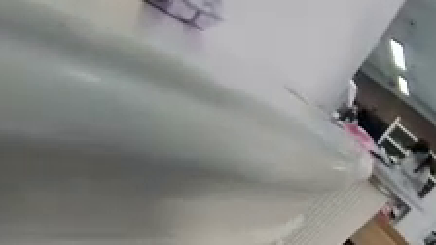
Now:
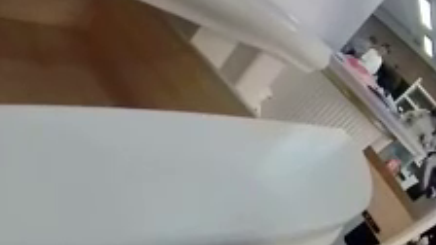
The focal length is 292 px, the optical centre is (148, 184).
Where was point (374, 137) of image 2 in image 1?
[380, 203]
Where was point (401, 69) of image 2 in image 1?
[379, 110]
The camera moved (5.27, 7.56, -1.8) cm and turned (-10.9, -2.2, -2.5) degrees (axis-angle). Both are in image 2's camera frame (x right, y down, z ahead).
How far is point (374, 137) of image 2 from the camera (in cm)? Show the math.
In image 1: (380, 203)
Lens distortion: too large to triangulate
Depth ≈ 63.0 cm
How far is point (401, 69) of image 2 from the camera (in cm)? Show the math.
In image 1: (379, 110)
Lens distortion: too large to triangulate
Depth ≈ 463.4 cm
